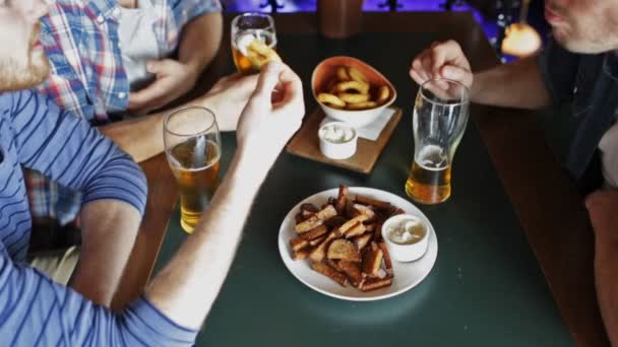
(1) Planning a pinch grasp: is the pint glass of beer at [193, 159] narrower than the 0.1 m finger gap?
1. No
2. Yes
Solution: 2
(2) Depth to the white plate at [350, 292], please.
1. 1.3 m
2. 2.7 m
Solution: 1
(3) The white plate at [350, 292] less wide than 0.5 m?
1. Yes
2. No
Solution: 1
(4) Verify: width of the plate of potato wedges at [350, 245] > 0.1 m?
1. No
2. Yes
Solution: 2
